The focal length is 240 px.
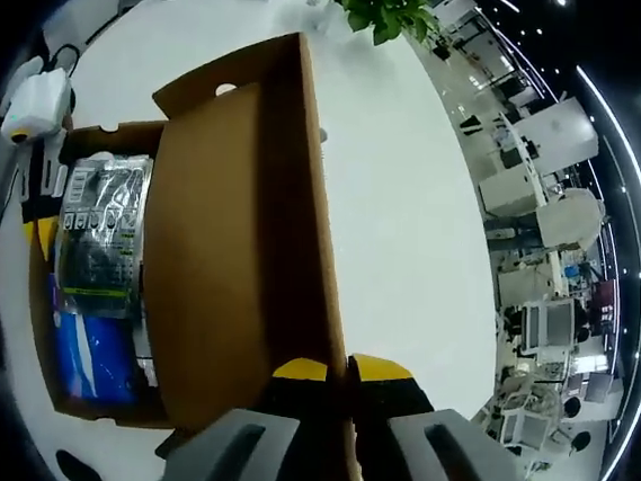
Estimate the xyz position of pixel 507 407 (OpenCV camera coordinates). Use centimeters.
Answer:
(179.9, 162.7, 131.8)

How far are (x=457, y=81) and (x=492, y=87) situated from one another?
1.370 meters

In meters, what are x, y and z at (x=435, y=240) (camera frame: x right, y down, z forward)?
(0.249, -0.001, 0.474)

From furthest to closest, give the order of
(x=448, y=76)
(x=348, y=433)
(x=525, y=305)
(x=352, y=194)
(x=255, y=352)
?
(x=448, y=76)
(x=525, y=305)
(x=352, y=194)
(x=255, y=352)
(x=348, y=433)

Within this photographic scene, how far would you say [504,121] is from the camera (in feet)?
6.752

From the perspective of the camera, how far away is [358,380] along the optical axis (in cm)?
8.0

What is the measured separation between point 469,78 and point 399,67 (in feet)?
18.384

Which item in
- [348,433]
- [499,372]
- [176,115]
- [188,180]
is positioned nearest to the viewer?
[348,433]

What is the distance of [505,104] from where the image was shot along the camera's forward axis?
11.987 ft

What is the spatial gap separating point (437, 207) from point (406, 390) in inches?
20.59

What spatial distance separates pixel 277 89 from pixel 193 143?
83mm

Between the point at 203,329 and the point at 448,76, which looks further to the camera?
the point at 448,76

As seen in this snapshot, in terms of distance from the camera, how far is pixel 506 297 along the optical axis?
2.091 meters

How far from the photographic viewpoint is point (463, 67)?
3.929 metres

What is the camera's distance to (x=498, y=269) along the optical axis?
2337 millimetres

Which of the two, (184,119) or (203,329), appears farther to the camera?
(184,119)

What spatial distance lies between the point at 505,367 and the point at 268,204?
3.551 metres

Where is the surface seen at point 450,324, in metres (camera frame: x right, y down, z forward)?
(0.281, 0.184, 0.440)

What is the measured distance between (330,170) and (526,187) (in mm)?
2772

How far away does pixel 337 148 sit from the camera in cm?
40.2

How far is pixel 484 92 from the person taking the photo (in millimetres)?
3882

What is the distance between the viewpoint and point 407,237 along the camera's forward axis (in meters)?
0.430

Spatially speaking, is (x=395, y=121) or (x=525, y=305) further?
(x=525, y=305)
